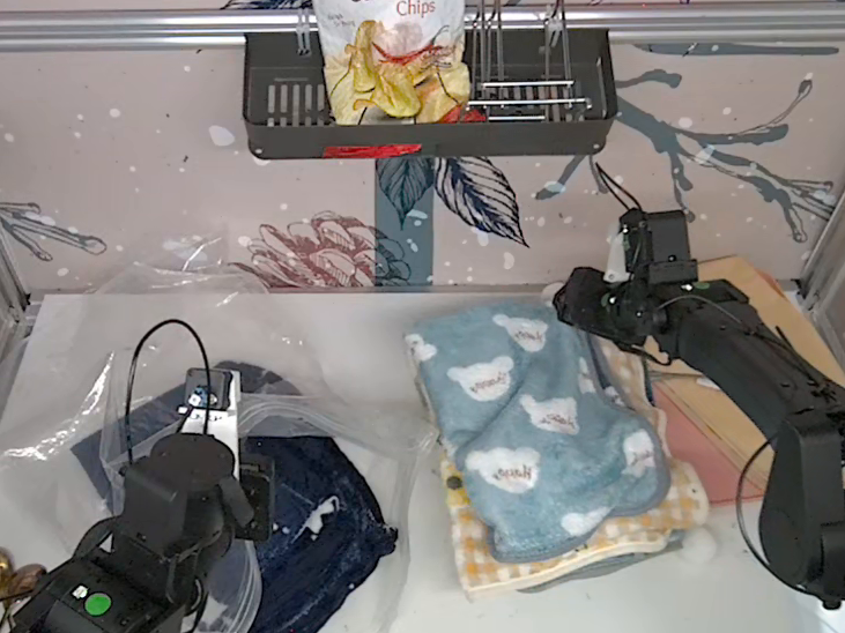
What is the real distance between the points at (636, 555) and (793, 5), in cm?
64.4
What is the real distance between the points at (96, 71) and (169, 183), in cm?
17.4
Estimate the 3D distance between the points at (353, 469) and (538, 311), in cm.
29.8
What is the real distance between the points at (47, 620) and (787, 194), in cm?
111.3
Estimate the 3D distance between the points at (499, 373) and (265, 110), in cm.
39.9
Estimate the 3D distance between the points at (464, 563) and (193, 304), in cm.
58.4
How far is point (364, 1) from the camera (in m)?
0.84
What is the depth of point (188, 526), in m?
0.56
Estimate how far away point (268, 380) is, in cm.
110.6
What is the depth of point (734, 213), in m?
1.21
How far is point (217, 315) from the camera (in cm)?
121.1
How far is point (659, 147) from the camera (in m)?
1.13
